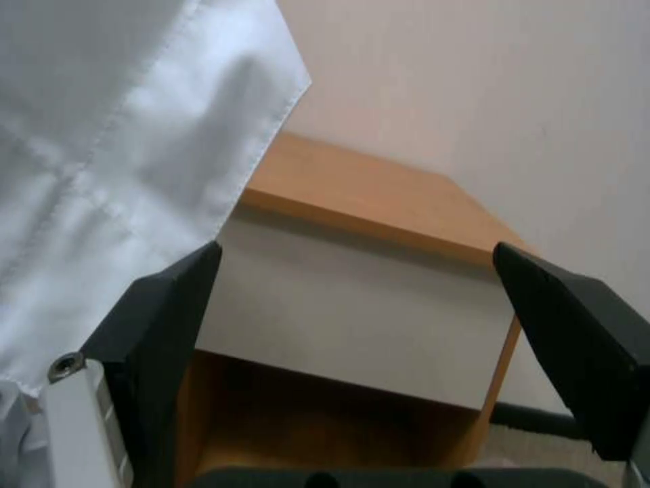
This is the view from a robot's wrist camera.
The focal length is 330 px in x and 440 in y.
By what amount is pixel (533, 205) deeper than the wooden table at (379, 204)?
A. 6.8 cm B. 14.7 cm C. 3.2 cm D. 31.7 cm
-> D
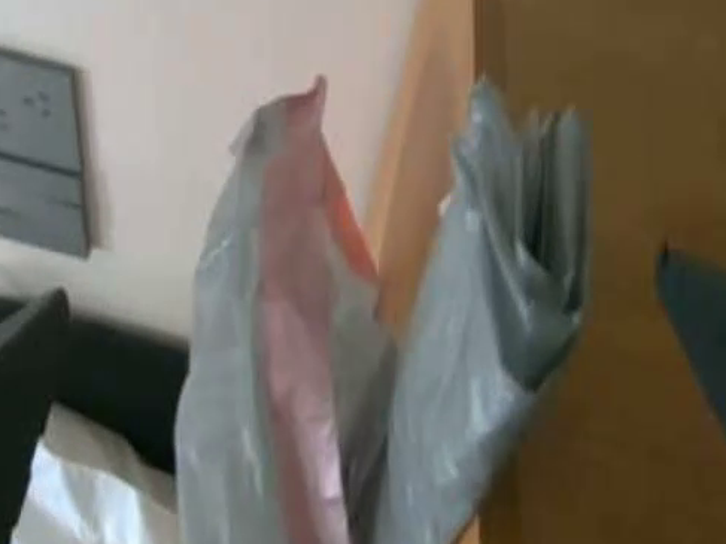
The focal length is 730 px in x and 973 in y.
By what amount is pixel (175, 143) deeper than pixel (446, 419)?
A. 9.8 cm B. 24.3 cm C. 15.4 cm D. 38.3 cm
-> D
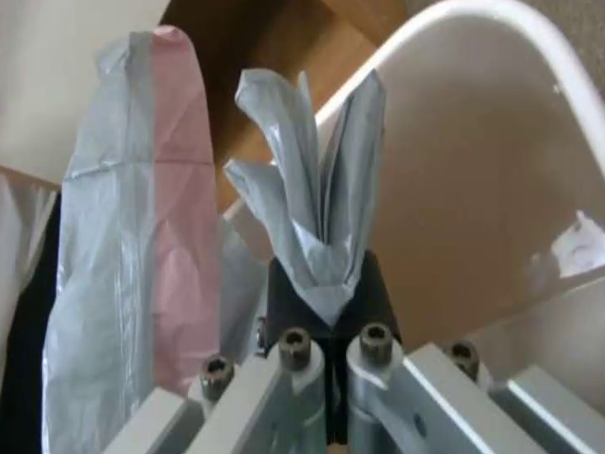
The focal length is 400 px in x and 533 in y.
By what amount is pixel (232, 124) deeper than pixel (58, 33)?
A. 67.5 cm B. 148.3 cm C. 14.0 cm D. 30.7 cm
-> D
